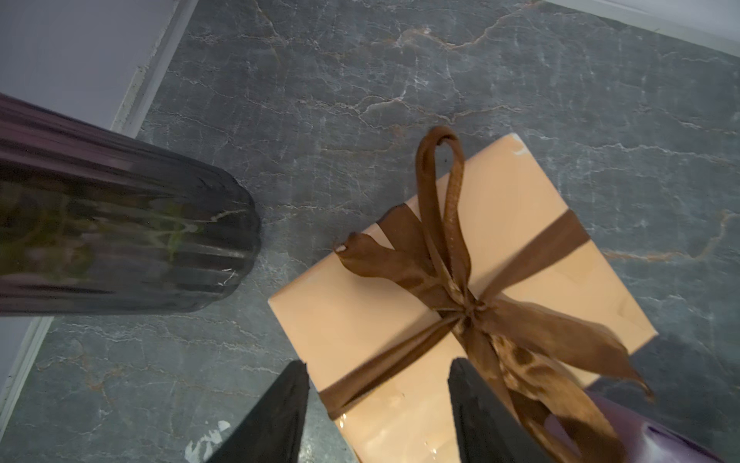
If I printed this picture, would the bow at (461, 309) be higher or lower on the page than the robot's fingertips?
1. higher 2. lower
1. higher

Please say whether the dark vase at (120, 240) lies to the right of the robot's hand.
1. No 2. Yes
1. No

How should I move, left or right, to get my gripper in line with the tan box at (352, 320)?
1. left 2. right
1. left

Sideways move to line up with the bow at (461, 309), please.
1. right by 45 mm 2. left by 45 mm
1. right by 45 mm

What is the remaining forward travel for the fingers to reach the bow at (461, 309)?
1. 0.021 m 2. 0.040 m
2. 0.040 m

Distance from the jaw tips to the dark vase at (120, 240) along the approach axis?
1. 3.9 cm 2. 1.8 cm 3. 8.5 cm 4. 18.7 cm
1. 3.9 cm

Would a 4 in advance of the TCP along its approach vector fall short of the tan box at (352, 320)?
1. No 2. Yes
1. No

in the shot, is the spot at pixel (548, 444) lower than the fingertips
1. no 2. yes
2. yes

